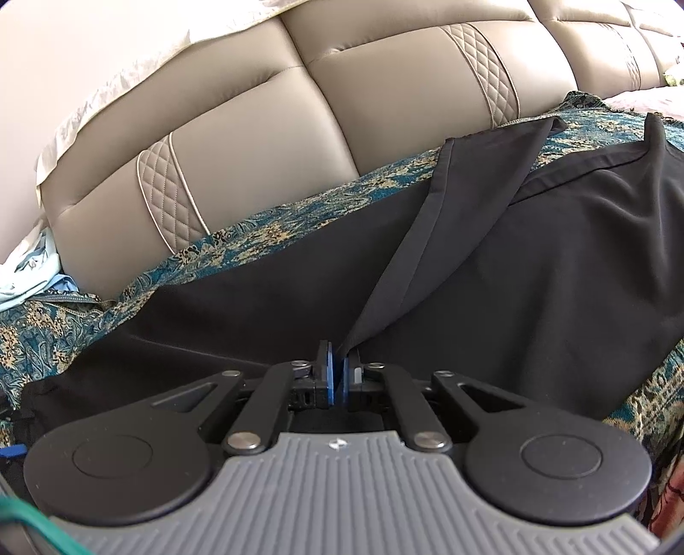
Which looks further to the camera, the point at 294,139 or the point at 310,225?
the point at 294,139

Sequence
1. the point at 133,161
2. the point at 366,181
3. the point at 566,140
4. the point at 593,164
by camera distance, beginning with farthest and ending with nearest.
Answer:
the point at 133,161 → the point at 366,181 → the point at 566,140 → the point at 593,164

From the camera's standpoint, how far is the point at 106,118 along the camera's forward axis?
488 mm

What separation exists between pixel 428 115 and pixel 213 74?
0.429 metres

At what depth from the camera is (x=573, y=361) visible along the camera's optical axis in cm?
14.0

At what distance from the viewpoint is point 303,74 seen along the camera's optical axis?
21.61 inches

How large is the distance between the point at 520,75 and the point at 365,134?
0.397 m

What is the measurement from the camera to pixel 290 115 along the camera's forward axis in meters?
0.532

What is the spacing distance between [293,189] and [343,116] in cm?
17.0

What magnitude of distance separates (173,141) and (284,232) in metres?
0.336

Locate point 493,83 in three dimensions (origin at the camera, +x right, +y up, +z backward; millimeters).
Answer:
(325, 388, -524)

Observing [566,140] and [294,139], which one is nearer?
[566,140]

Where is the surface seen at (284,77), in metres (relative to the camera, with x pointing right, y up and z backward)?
(-0.104, 0.375, -0.537)

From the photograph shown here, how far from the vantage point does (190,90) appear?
51.3 cm

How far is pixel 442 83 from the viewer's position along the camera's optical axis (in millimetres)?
524

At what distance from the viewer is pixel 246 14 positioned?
0.496m

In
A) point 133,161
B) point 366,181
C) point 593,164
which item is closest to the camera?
point 593,164

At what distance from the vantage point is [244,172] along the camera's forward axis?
1.753 feet

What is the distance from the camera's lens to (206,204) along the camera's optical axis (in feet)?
1.752

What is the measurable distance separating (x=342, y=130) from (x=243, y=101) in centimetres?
19.9

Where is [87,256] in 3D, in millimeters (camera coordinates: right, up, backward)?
(-539, 28, -535)

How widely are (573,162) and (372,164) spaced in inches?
15.04

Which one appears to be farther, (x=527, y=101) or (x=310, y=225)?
(x=527, y=101)
